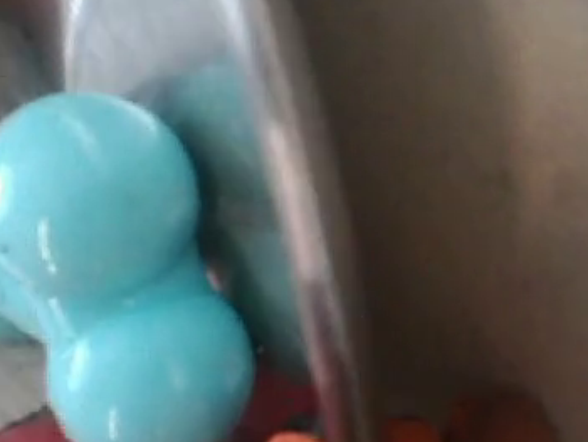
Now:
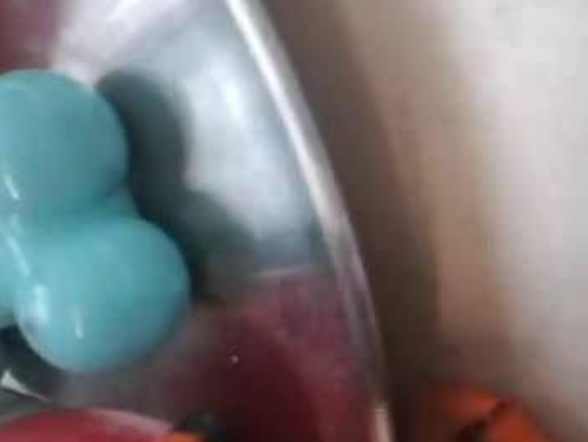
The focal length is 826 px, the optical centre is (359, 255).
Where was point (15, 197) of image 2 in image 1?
moved
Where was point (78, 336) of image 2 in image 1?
moved
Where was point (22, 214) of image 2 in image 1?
moved
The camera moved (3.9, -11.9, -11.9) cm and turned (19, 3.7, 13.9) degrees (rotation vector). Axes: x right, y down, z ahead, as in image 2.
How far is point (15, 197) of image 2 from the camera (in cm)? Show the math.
Same point in image 1: it moved, so can't triangulate
Depth ~ 11.3 cm
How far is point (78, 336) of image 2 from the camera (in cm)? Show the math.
Same point in image 1: it moved, so can't triangulate
Depth ~ 11.4 cm
